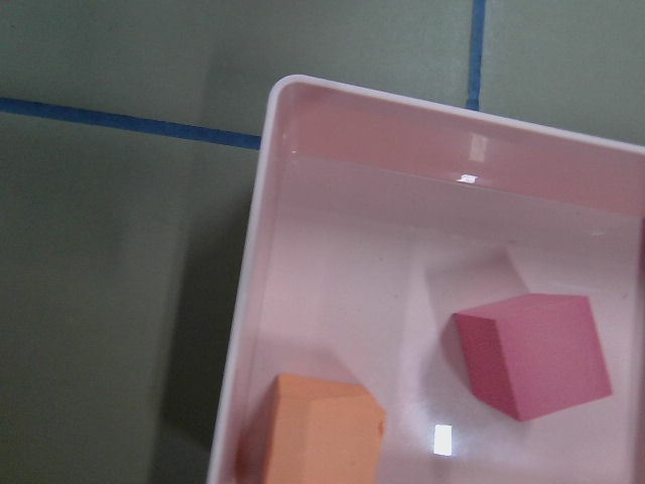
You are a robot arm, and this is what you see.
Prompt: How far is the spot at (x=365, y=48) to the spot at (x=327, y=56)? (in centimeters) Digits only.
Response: 3.0

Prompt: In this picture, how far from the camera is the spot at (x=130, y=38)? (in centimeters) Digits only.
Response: 33.1

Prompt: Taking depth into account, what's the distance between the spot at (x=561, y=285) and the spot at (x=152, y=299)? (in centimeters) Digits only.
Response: 29.4

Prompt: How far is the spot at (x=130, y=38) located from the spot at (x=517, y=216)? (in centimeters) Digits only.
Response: 30.8

